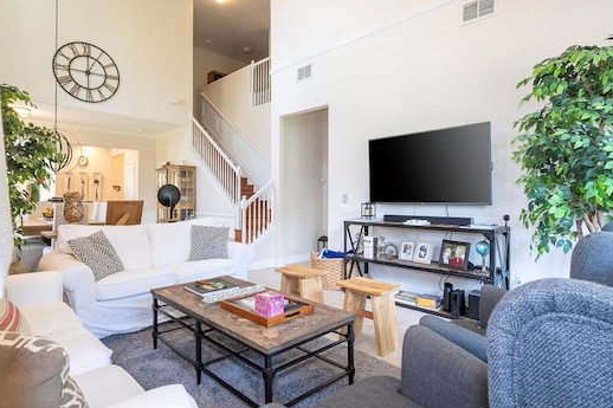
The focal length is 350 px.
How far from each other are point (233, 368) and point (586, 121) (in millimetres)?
2805

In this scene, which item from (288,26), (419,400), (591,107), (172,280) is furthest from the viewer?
(288,26)

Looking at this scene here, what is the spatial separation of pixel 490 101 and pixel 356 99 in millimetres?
1587

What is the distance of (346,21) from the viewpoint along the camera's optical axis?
4.59m

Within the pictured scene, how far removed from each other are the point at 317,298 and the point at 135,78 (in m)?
5.56

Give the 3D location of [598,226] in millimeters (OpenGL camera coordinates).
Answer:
(1937, -146, -2430)

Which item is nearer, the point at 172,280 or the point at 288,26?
the point at 172,280

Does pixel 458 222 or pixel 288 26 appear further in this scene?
pixel 288 26

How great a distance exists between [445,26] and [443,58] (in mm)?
334

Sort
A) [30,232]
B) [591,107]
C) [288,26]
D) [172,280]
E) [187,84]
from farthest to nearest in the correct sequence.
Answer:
[187,84], [288,26], [30,232], [172,280], [591,107]

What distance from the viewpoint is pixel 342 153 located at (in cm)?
467

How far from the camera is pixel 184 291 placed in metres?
2.54

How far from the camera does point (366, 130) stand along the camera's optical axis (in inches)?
173

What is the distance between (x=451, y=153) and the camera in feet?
11.5

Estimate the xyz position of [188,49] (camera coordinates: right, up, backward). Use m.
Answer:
(-2.47, 3.25, -7.07)

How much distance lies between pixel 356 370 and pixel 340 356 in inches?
7.9

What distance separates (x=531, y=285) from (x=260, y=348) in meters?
1.36

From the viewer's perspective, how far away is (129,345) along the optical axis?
8.67ft

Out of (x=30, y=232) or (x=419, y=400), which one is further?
(x=30, y=232)

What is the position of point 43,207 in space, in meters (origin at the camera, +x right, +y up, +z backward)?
(-5.60, -0.07, -7.10)

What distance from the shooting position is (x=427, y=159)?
3664mm

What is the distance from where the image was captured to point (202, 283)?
2.72 meters

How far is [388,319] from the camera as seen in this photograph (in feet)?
8.73
